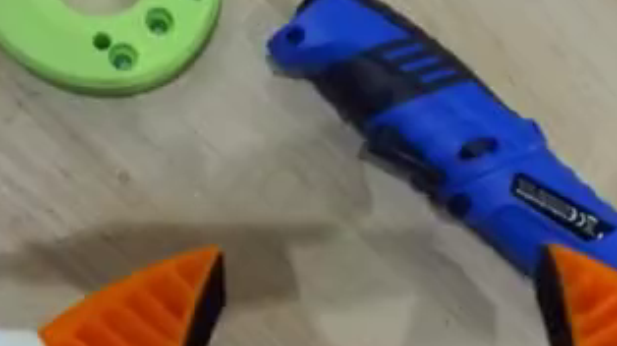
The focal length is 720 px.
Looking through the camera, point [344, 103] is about 290 mm away.
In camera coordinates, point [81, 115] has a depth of 284 mm.
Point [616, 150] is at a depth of 346 mm.
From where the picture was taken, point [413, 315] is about 313 mm away.
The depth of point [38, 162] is 278 mm.
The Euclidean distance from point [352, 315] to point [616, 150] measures 157 mm.
